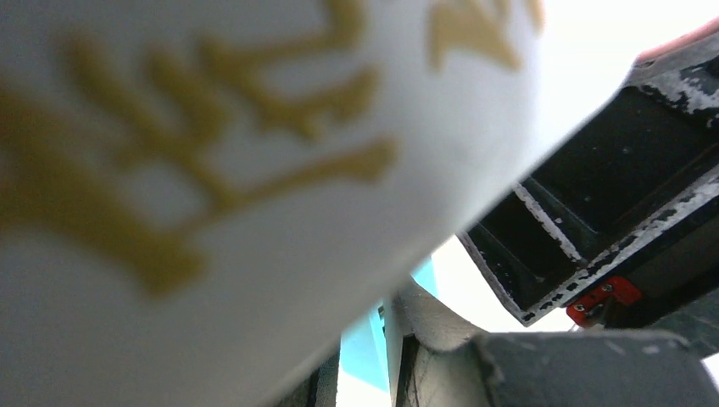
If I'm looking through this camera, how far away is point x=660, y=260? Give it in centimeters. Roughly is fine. About 8 centimeters from the camera.
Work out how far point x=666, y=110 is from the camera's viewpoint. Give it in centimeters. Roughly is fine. It's roughly 7 centimeters from the lens.
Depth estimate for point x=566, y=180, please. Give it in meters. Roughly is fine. Looks like 0.09 meters.
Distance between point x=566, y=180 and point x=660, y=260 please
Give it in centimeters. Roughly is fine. Roughly 3 centimeters in a straight line.
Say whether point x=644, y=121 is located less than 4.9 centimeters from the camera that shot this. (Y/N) N
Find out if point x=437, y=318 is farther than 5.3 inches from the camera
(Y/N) N
